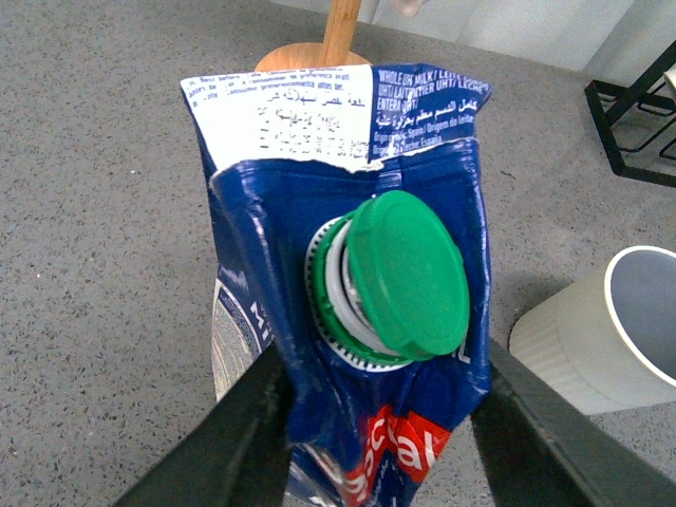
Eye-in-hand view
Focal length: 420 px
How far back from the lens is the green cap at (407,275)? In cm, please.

Estimated at 6.9 centimeters.

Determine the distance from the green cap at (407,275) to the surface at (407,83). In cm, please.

It's about 4.3 centimeters.

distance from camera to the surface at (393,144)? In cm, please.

The camera is 8.4 centimeters from the surface at (393,144).

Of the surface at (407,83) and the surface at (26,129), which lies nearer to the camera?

That's the surface at (407,83).

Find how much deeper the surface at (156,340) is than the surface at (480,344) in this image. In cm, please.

About 16.8 centimeters.

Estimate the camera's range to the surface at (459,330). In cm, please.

The depth is 7.3 centimeters.

